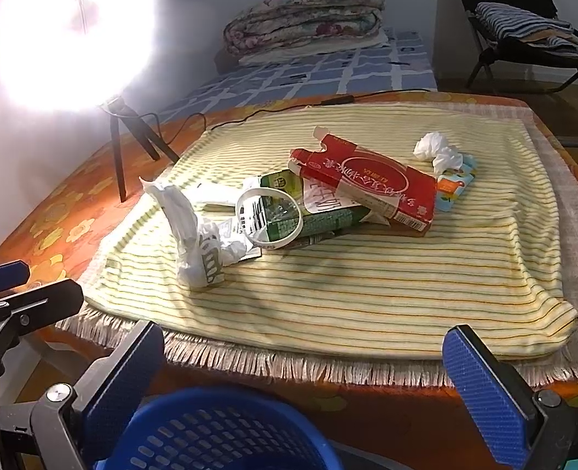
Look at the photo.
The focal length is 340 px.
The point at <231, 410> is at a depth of 12 in.
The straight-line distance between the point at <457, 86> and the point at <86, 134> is 67 in.
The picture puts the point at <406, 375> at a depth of 9 in.
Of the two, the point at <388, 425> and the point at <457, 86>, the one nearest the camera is the point at <388, 425>.
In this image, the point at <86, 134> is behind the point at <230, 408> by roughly 23 in.
